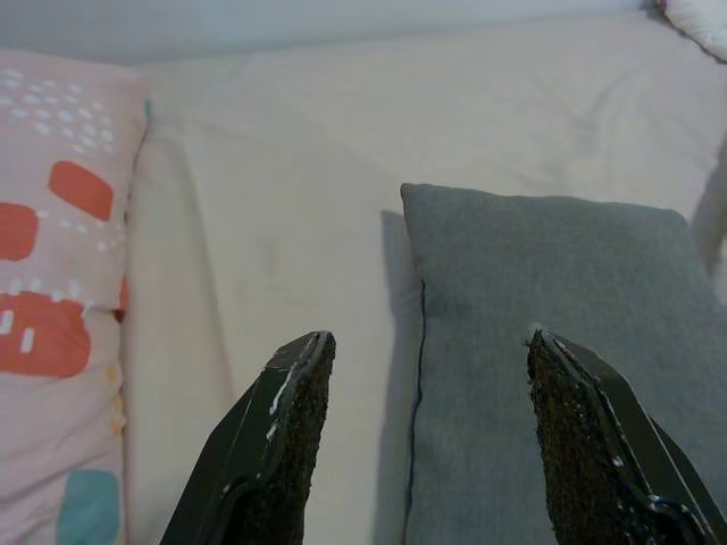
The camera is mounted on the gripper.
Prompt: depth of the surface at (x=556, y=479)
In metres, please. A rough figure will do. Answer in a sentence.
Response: The distance between the lens and the surface at (x=556, y=479) is 0.09 m.

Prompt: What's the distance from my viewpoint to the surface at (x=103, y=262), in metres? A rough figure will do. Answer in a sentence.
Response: The surface at (x=103, y=262) sits 0.41 m from the camera.

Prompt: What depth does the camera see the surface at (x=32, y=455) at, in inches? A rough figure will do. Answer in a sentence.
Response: From the lens, the surface at (x=32, y=455) is about 12 in away.

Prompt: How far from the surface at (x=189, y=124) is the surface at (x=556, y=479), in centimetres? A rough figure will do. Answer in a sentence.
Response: A straight line from the surface at (x=556, y=479) to the surface at (x=189, y=124) would be 65 cm long.

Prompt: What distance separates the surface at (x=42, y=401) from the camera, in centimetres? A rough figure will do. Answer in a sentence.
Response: The depth of the surface at (x=42, y=401) is 31 cm.

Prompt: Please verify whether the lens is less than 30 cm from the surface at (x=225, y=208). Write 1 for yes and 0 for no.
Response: 0

